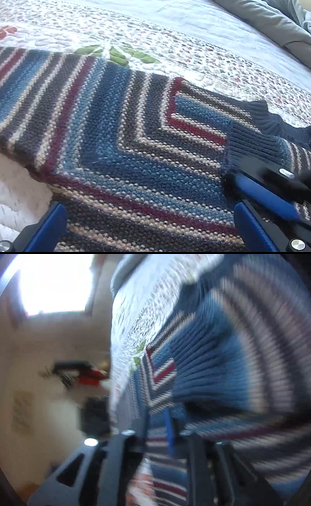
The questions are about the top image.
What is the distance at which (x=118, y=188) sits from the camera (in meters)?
0.15

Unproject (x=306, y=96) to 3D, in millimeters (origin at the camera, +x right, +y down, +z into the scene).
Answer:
(393, -85, 426)

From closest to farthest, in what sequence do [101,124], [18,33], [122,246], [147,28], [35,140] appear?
[122,246] → [35,140] → [101,124] → [18,33] → [147,28]

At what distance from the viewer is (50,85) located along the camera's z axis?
0.20 m

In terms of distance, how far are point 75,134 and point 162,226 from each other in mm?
107

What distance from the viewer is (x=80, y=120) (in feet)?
0.60

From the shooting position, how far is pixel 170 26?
473mm

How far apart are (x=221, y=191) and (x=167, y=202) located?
56 millimetres

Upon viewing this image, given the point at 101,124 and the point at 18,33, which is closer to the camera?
the point at 101,124

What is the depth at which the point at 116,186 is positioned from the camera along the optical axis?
0.15 meters

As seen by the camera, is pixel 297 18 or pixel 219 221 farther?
pixel 297 18

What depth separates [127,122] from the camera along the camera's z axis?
0.20m

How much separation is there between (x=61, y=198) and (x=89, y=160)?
0.131 ft

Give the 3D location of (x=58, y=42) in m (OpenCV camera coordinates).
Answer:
(-0.152, -0.137, 0.283)

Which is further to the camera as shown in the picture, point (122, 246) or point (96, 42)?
point (96, 42)

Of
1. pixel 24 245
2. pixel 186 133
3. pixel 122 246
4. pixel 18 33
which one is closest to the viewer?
pixel 24 245

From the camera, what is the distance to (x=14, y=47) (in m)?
0.24

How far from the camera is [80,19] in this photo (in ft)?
1.23

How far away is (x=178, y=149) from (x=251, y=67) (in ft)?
1.10

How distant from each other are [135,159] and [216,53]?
348mm

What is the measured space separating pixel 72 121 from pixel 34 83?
0.252ft

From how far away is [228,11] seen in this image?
73.1 cm

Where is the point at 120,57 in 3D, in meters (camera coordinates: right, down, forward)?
(-0.052, -0.105, 0.297)
